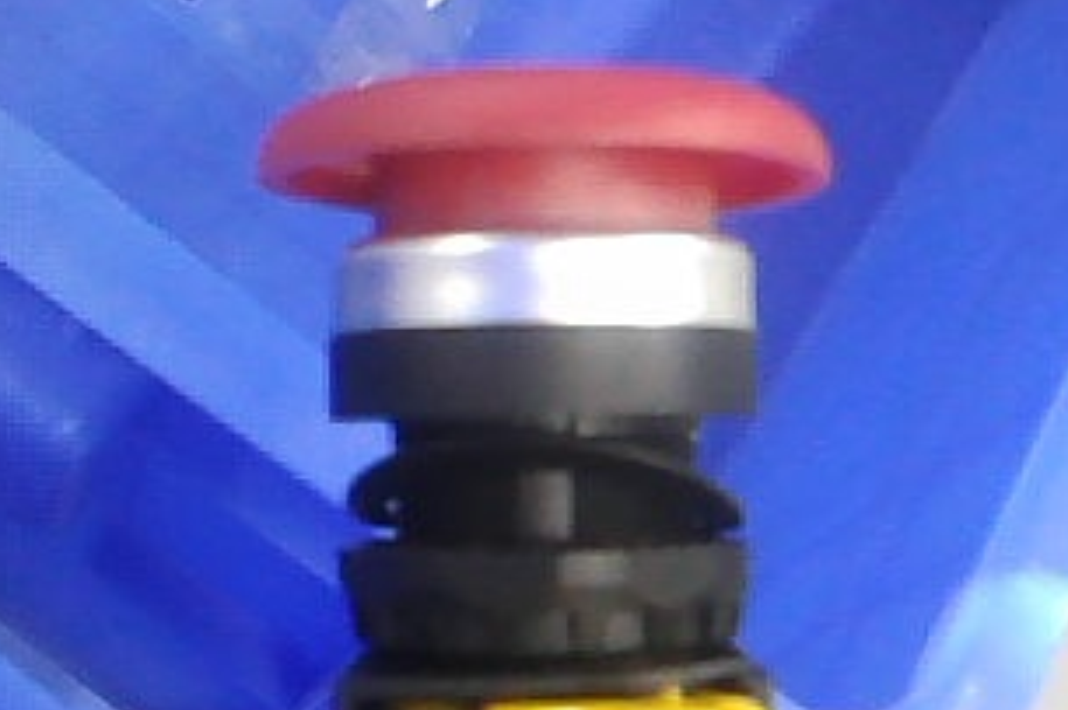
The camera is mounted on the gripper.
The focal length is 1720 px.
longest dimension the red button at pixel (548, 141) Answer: 1.5 inches.
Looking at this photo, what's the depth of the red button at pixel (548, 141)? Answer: 4.2 inches.
